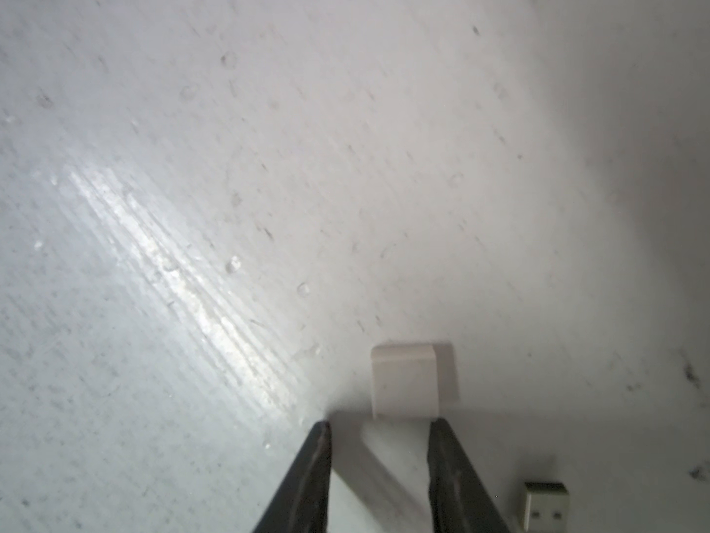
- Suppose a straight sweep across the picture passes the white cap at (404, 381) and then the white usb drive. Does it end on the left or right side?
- right
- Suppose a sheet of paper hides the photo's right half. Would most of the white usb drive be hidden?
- yes
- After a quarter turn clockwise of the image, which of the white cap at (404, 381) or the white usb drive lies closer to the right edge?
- the white cap
